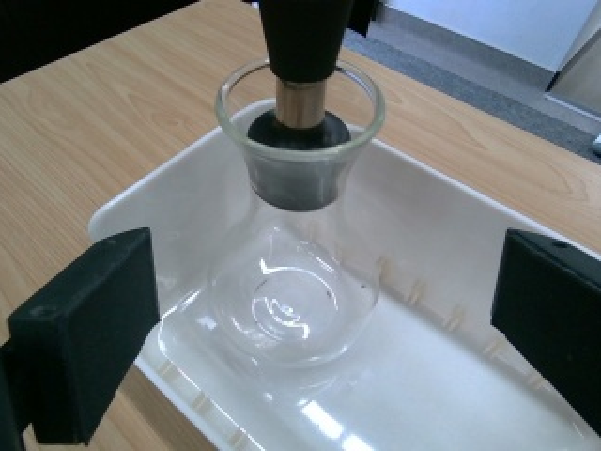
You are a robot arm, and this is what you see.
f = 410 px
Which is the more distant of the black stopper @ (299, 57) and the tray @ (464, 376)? The tray
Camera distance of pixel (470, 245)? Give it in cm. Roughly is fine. ~20 centimeters
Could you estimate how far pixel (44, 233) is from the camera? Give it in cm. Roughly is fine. ~27 centimeters
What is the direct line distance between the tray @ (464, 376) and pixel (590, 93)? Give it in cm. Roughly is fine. ~169 centimeters
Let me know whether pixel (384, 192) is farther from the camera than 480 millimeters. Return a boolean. False
